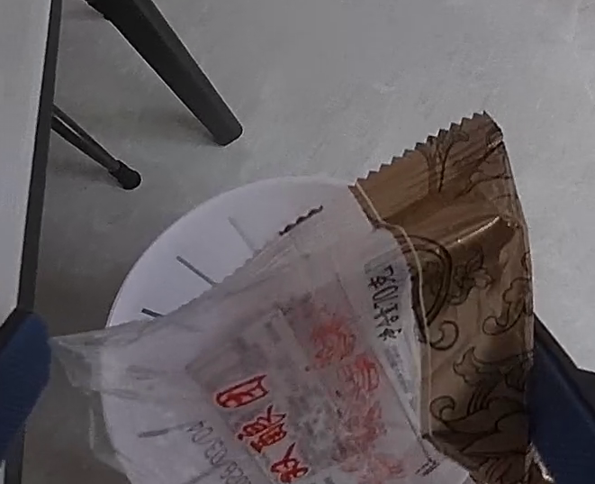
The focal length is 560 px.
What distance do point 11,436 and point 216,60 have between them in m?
1.01

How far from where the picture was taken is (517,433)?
4.03 inches

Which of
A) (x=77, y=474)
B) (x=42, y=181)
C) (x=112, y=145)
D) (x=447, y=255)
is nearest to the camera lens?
(x=447, y=255)

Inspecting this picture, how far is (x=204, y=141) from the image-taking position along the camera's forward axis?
3.199 ft

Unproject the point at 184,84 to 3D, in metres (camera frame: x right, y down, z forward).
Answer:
(-0.159, -0.221, 0.749)

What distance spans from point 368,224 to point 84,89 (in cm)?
109.0

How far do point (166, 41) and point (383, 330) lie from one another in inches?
25.14

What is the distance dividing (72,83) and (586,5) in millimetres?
1083

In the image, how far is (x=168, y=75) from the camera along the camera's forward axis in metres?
0.71

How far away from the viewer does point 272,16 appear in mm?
1027

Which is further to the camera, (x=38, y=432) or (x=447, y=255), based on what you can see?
(x=38, y=432)

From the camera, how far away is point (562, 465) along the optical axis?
0.278 ft

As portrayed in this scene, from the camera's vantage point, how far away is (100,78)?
105.0 centimetres

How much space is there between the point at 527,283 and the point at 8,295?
0.12 metres

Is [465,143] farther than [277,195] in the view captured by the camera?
No

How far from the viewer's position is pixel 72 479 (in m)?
0.85

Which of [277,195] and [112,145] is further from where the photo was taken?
[112,145]

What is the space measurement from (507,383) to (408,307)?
26 millimetres

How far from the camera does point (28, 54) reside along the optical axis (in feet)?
0.49

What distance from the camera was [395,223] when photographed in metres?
0.11

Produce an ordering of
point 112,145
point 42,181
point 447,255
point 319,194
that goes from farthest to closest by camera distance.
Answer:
point 112,145 > point 319,194 > point 42,181 > point 447,255

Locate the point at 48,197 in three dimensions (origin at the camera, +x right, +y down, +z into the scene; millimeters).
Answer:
(-483, -77, 996)

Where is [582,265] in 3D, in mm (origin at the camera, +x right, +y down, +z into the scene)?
(466, 50, 821)
